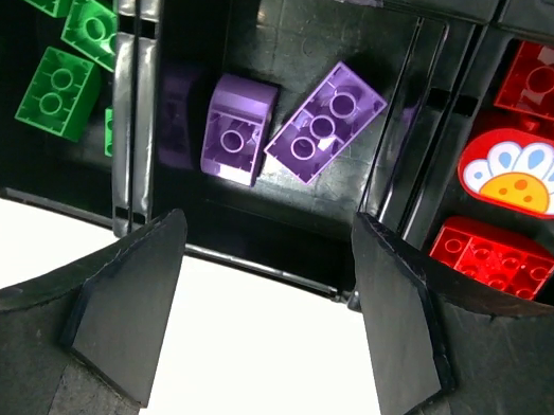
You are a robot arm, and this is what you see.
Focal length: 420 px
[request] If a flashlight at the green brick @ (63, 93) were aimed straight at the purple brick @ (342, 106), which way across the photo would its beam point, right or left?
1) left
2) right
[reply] 2)
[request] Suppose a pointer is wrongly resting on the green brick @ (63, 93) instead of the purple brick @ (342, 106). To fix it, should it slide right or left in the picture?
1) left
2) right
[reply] 2)
